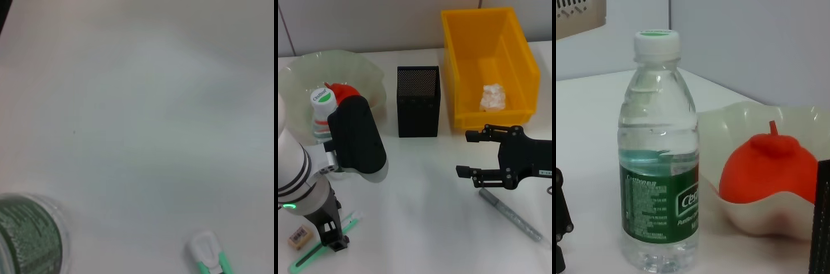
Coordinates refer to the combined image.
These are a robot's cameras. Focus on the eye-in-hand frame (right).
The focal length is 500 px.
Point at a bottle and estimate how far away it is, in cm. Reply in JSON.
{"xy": [659, 159], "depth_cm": 34.8}
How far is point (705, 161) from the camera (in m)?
0.500
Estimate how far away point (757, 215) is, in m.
0.377
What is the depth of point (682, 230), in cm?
36.2
